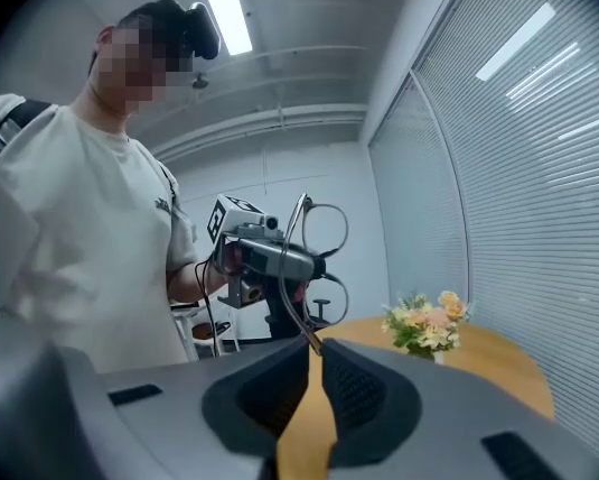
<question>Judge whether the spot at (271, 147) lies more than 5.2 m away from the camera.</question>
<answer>No.</answer>
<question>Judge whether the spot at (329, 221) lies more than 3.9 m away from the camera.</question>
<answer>No.</answer>
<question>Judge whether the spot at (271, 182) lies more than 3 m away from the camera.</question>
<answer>No.</answer>
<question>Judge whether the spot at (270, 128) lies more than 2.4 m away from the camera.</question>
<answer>No.</answer>
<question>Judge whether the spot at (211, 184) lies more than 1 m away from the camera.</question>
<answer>Yes.</answer>
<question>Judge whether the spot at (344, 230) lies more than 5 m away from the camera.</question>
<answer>No.</answer>
